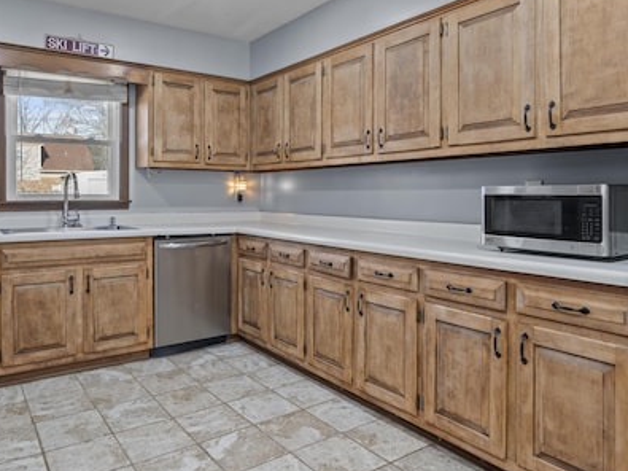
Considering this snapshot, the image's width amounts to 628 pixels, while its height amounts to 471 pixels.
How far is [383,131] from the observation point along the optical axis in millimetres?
3152

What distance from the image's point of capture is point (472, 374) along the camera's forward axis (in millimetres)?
2324

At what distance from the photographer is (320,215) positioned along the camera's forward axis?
4148mm

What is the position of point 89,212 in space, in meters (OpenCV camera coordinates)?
(-1.80, -0.19, 3.90)

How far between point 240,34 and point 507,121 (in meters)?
2.73

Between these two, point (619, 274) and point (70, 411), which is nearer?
point (619, 274)

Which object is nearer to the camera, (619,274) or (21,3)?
(619,274)

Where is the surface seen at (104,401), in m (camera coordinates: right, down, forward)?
(-1.23, 0.96, 2.92)

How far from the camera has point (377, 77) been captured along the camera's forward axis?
3.17 meters

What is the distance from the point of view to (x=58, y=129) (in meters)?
3.75

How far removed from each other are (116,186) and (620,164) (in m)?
3.45

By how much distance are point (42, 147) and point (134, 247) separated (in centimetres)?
112

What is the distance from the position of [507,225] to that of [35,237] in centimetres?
275

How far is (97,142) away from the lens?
395cm

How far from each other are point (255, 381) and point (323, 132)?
1774 millimetres

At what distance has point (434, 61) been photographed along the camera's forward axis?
279cm

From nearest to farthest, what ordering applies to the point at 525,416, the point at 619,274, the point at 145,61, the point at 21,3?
1. the point at 619,274
2. the point at 525,416
3. the point at 21,3
4. the point at 145,61

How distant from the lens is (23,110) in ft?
11.7

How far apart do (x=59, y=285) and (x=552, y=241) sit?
9.45ft

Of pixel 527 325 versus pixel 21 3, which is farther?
pixel 21 3

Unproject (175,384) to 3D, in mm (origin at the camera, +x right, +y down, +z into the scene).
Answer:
(-884, 934, 3207)

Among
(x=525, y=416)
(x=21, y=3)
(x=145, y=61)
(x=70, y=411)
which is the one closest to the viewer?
(x=525, y=416)

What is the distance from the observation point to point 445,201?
125 inches
